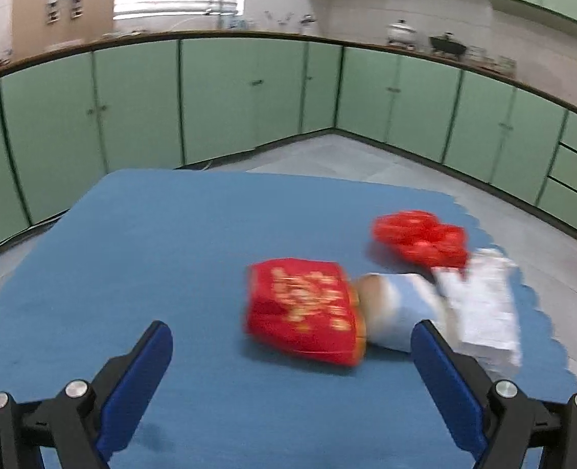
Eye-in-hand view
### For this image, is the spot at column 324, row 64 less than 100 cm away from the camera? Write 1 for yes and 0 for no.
0

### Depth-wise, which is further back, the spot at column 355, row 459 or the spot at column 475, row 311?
the spot at column 475, row 311

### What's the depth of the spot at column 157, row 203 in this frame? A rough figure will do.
38 cm

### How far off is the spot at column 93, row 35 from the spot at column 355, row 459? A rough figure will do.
171 cm

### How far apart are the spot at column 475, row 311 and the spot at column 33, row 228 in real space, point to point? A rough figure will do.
157 cm

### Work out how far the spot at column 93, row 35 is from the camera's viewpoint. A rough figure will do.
106 cm

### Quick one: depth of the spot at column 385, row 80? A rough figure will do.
198 cm

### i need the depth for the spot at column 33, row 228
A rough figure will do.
108 cm

